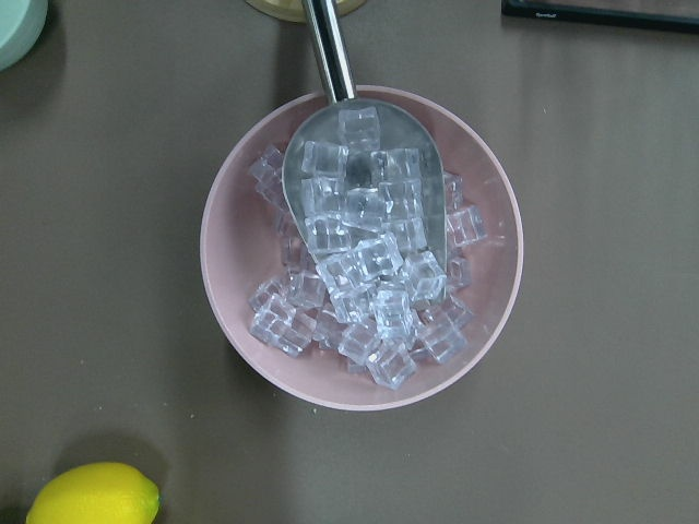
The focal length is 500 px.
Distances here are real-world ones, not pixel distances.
The direct distance between the point at (512,508) and the point at (230,169) works out to 34.6 cm.
Of the point at (512,508) and the point at (293,146), nearest the camera position is the point at (293,146).
Ranking the point at (230,169) and the point at (521,362) by depth, the farther comes out as the point at (521,362).
